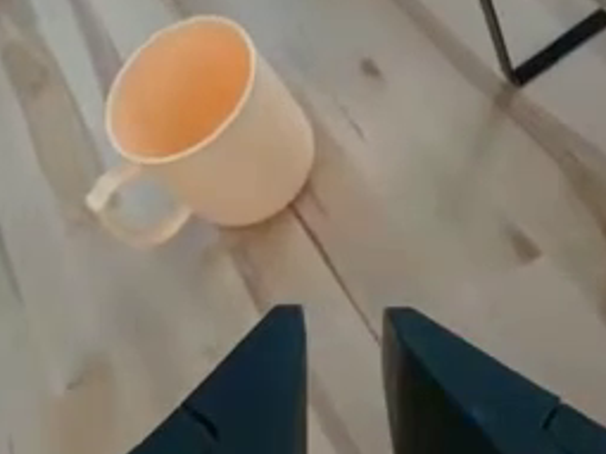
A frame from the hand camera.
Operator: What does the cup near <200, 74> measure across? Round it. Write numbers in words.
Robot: Five inches.
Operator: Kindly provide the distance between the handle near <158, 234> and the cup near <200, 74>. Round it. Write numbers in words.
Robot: Four inches.
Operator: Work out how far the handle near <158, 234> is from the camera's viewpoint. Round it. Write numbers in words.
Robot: Eighteen inches.
